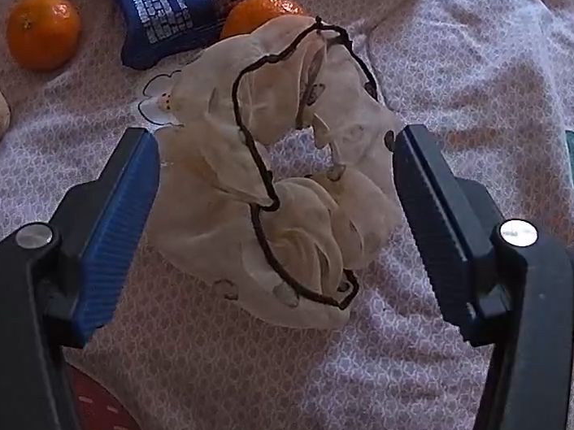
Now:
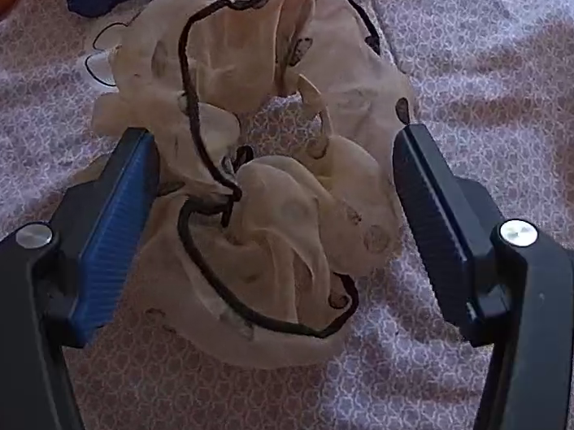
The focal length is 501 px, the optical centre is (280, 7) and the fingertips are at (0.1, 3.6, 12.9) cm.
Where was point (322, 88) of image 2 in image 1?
[331, 124]
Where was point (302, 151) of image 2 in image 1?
[319, 174]
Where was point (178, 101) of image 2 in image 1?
[237, 134]
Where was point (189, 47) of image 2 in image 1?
[239, 92]
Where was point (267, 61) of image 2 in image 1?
[291, 101]
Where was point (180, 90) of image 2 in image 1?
[235, 126]
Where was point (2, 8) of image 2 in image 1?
[63, 62]
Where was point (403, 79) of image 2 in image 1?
[391, 115]
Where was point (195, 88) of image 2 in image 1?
[245, 124]
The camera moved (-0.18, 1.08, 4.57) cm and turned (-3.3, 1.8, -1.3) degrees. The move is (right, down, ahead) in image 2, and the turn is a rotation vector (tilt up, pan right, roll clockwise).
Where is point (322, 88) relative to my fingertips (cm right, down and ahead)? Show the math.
In image 1: (331, 124)
Lens distortion: too large to triangulate
Depth by eye ≈ 12.5 cm
Right of the camera = (x - centre x) × depth / focal length = (322 - 280) × 12.5 / 501 = 1.0 cm
Down from the camera = (y - centre y) × depth / focal length = (88 - 7) × 12.5 / 501 = 2.0 cm
Offset = (right, down, depth) - fingertips = (1.0, 2.0, 12.5) - (0.1, 3.6, 12.9) = (0.9, -1.6, -0.4) cm
Between the fingers? maybe
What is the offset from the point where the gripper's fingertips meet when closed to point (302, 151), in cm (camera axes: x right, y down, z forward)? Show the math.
In image 1: (319, 174)
Lens distortion: small
Corrected for the turn = (319, 174) rotated by (3.3, -1.8, 1.3) degrees = (299, 143)
Parallax in y = 143 - 151 = -8 px, too small to triangulate
Depth by eye ≈ 11.7 cm
Right of the camera = (x - centre x) × depth / focal length = (302 - 280) × 11.7 / 501 = 0.5 cm
Down from the camera = (y - centre y) × depth / focal length = (151 - 7) × 11.7 / 501 = 3.4 cm
Offset = (right, down, depth) - fingertips = (0.5, 3.4, 11.7) - (0.1, 3.6, 12.9) = (0.4, -0.2, -1.2) cm
Between the fingers? yes
